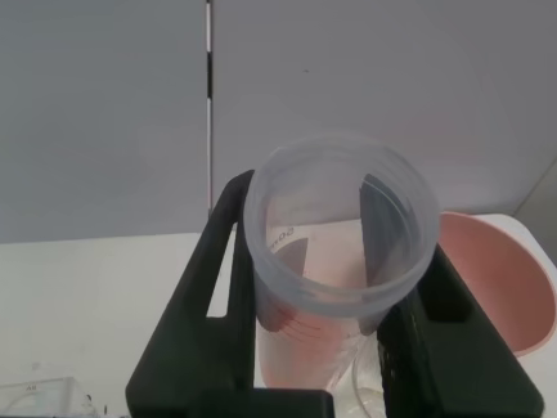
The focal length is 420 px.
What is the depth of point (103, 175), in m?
0.38
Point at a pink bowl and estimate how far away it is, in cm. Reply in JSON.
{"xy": [501, 272], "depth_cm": 41.1}
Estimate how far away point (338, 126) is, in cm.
39.0
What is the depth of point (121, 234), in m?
0.44
